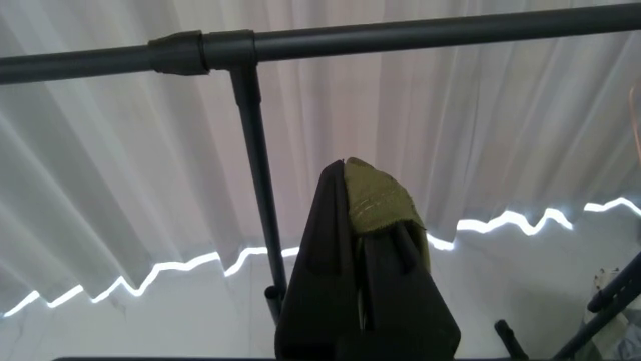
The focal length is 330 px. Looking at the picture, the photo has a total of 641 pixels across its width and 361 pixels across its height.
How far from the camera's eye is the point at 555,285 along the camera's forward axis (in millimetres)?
1288

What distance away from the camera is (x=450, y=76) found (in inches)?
39.64

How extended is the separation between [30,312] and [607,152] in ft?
7.79

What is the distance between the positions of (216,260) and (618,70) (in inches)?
63.21

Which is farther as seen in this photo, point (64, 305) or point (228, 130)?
point (64, 305)

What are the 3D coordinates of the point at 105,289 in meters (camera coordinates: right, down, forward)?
(-0.879, 0.438, 1.309)

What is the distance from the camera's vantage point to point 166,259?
135.8cm

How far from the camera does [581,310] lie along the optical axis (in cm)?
119.8

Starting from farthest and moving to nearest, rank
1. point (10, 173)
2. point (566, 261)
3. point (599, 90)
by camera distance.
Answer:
point (566, 261)
point (599, 90)
point (10, 173)

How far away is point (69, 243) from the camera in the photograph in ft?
3.77

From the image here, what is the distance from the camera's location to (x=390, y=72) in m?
0.97

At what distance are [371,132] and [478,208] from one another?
0.68 m

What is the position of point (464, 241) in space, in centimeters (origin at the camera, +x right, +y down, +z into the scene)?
(63.0, 26.5, 144.7)

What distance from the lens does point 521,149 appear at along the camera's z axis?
1255 mm

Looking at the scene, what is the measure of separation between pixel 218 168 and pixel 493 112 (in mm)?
958

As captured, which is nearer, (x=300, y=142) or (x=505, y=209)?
(x=300, y=142)

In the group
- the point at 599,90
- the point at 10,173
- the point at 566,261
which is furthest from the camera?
the point at 566,261

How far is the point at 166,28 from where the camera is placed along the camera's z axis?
810 mm

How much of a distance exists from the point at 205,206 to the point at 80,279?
0.60m

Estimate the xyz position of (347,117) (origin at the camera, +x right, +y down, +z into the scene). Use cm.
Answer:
(8.2, -20.5, 105.7)

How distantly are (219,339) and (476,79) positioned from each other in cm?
124.0

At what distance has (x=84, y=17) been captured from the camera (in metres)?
0.76

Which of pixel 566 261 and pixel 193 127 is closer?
pixel 193 127
